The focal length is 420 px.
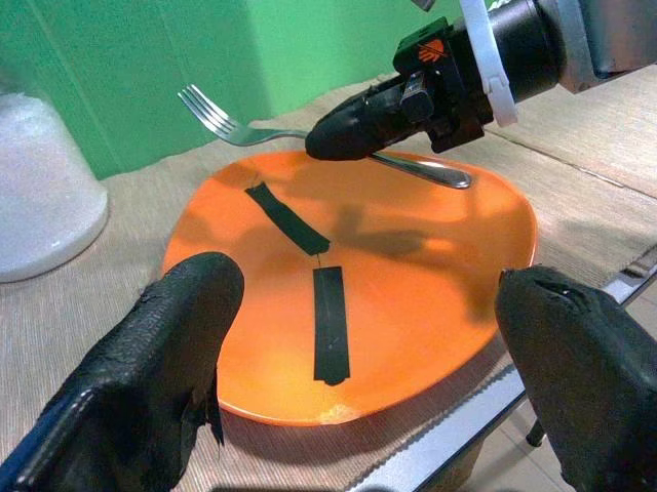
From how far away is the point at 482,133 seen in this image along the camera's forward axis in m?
0.196

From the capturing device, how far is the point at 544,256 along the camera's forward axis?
9.77 inches

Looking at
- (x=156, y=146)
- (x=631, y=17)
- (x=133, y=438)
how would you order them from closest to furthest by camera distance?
1. (x=133, y=438)
2. (x=631, y=17)
3. (x=156, y=146)

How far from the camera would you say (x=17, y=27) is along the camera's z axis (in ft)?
0.948

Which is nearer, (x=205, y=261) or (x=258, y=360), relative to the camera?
(x=205, y=261)

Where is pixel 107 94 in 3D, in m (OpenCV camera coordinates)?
(-0.183, -0.124, 0.338)

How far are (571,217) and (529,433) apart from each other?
2.335 ft

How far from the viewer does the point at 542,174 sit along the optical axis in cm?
30.8

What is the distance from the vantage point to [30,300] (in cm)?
27.0

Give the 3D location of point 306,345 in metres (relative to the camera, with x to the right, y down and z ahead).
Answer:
(-0.013, 0.051, 0.212)

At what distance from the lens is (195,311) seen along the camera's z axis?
0.075 m

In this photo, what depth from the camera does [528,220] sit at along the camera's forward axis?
24.6 cm

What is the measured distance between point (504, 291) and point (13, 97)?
306mm

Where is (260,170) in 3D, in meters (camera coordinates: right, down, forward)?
(-0.056, -0.060, 0.329)

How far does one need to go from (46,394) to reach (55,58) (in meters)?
0.242

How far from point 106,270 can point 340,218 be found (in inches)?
6.42

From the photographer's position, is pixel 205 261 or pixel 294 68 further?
pixel 294 68

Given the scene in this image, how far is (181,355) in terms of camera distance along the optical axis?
0.069 metres

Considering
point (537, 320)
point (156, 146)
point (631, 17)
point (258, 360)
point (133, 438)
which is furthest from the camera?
point (156, 146)

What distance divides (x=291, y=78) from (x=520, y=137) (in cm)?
22.7

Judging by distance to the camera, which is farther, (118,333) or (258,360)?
(258,360)

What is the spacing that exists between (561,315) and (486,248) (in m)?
0.176

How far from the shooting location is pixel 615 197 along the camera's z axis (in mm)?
281
